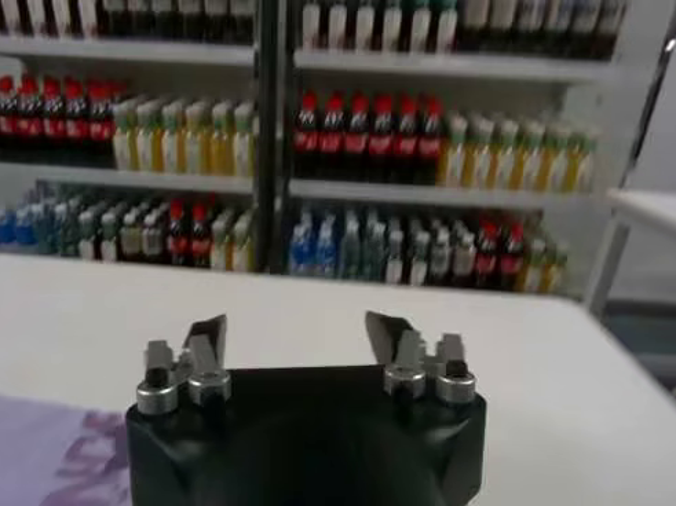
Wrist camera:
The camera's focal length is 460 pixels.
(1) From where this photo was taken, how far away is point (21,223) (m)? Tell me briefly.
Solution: About 1.39 meters from the camera.
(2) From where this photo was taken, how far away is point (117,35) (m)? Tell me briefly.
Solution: About 1.25 meters from the camera.
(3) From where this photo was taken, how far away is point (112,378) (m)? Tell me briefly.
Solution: About 0.38 meters from the camera.
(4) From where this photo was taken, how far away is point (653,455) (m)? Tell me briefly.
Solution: About 0.36 meters from the camera.
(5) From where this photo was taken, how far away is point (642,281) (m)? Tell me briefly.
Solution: About 2.20 meters from the camera.
